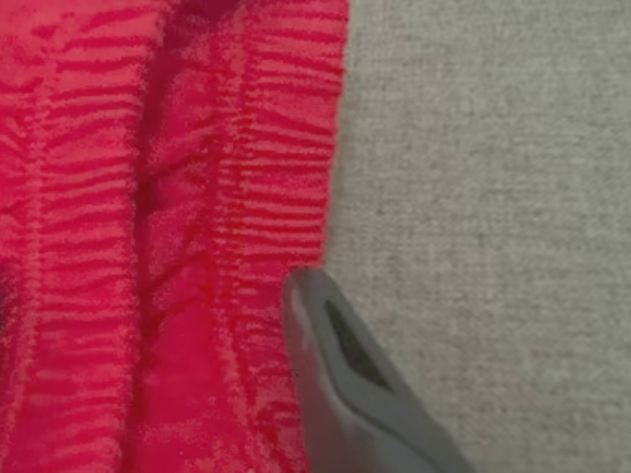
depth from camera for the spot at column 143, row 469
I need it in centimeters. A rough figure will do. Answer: The camera is 9 centimeters from the spot at column 143, row 469.
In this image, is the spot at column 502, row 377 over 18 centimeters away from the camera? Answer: no
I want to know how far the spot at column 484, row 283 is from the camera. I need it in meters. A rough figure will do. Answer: 0.12 meters, roughly.
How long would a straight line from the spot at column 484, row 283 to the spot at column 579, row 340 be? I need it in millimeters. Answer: approx 15 millimeters
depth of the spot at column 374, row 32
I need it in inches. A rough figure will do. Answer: About 6 inches from the camera.
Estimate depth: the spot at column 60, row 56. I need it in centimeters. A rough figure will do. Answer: 11 centimeters or so.
